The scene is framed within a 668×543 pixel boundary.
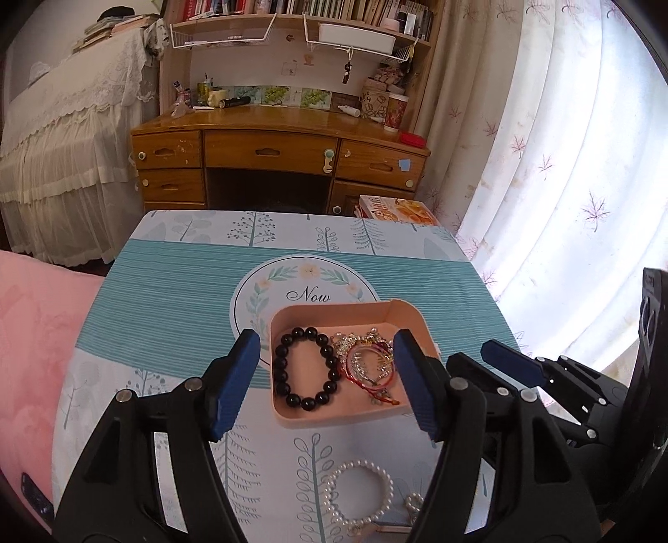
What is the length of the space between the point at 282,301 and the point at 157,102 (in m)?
1.237

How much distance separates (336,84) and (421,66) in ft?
1.530

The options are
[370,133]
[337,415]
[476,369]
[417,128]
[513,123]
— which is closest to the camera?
[476,369]

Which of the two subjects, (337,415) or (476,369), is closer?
(476,369)

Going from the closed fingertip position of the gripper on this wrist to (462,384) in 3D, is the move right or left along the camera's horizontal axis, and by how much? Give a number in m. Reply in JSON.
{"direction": "right", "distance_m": 0.046}

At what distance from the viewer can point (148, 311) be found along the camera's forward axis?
27.9 cm

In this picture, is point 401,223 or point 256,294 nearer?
point 256,294

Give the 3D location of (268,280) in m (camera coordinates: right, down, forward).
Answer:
(-0.085, 0.026, 0.360)

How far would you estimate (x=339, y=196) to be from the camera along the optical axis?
3.217 feet

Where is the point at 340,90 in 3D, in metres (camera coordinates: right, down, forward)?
(0.067, -0.920, 1.148)

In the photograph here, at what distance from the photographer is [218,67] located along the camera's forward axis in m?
0.989

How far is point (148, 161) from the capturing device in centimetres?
79.6

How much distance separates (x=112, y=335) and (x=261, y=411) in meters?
0.222

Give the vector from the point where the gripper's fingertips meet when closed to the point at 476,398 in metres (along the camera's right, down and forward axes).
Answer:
(0.048, 0.009, -0.067)

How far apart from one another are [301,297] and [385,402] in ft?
0.579

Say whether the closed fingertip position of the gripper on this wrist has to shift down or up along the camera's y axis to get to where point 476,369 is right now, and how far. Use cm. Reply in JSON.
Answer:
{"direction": "down", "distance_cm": 2.7}

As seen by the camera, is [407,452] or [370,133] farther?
[370,133]

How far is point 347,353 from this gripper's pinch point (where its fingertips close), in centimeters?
15.4

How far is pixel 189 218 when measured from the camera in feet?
1.446

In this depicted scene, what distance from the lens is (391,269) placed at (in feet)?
1.368

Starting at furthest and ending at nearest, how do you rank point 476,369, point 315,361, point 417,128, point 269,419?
point 417,128 → point 315,361 → point 269,419 → point 476,369

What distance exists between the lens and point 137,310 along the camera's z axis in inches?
10.86

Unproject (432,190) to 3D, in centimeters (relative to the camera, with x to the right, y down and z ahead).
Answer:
(42.4, -29.1, 94.6)

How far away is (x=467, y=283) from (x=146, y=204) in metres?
1.220

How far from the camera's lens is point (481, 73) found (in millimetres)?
553

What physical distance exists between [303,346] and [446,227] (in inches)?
29.88

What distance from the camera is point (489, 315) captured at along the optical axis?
1.206 ft
